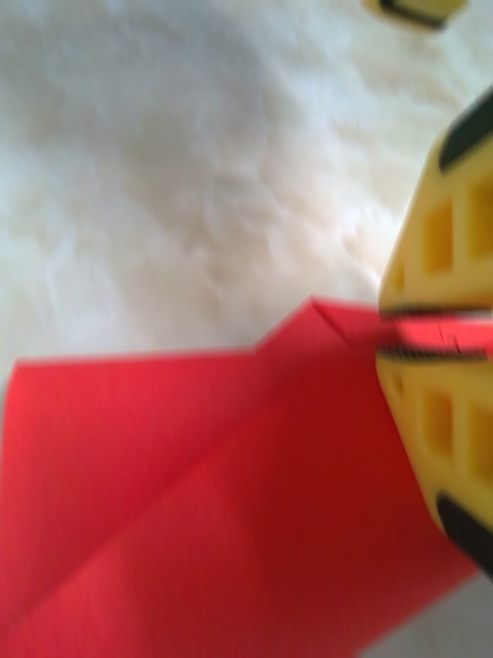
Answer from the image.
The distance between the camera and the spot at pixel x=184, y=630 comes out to 0.064 metres.
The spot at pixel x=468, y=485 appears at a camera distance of 0.056 metres.
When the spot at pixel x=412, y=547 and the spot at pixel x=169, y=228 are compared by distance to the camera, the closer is the spot at pixel x=412, y=547.
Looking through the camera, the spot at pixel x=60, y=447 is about 0.074 metres away.
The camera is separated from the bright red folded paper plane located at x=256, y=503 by 0.075 metres.
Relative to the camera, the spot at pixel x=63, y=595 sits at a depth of 0.064 metres.
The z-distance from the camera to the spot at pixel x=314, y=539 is 0.074 metres.
